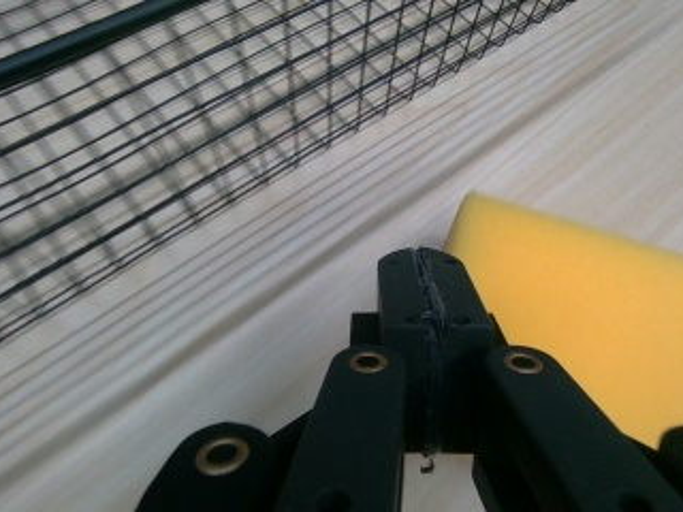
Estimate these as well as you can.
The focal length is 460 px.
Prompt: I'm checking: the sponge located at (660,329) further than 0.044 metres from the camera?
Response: yep

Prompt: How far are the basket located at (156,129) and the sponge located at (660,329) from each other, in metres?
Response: 0.169 metres

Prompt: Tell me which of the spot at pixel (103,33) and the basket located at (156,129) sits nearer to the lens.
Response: the spot at pixel (103,33)

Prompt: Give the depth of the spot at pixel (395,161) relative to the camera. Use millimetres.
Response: 173 millimetres

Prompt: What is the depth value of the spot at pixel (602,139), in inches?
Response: 7.1 inches

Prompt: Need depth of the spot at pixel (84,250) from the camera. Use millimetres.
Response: 156 millimetres

